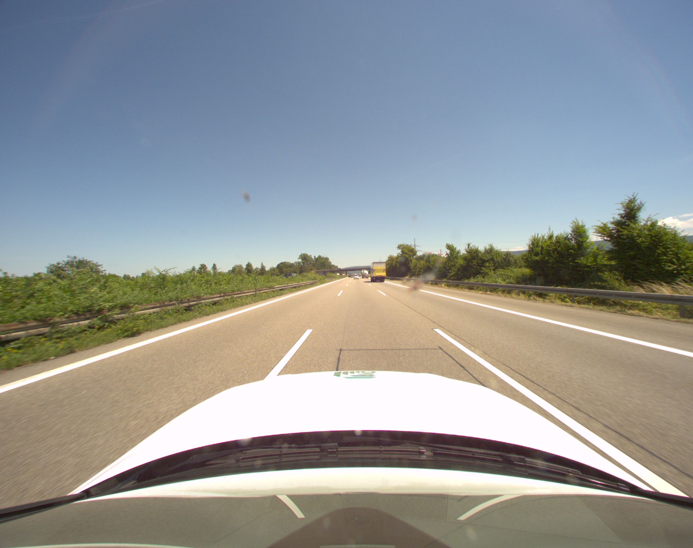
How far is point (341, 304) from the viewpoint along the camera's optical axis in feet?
44.4

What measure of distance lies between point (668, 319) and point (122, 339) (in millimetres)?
15450

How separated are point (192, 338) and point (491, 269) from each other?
26.3 m

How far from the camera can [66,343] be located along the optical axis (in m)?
5.24

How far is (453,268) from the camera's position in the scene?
1362 inches

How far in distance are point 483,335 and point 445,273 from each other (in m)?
33.0

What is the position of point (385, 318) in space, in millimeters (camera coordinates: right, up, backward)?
(1179, -1561, -8950)

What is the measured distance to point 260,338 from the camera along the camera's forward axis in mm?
6355

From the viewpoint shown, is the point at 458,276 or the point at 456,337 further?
the point at 458,276

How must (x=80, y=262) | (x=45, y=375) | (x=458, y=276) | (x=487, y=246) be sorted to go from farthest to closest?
(x=80, y=262), (x=458, y=276), (x=487, y=246), (x=45, y=375)

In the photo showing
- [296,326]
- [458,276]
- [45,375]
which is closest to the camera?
[45,375]

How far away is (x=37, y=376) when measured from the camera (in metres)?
4.08

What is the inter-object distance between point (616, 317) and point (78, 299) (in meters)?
15.9

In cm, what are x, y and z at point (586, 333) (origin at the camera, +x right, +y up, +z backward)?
(571, -145, -630)

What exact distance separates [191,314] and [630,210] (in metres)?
20.6

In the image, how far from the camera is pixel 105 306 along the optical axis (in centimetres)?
641

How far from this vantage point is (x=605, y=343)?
17.7ft

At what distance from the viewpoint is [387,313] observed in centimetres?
1017

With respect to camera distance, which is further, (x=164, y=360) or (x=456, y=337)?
(x=456, y=337)

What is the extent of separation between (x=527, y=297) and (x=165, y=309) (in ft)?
56.5

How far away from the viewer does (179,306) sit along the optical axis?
918 cm

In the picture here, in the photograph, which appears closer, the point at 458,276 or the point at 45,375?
the point at 45,375

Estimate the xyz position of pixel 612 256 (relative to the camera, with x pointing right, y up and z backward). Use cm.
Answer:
(1390, 86, -1379)
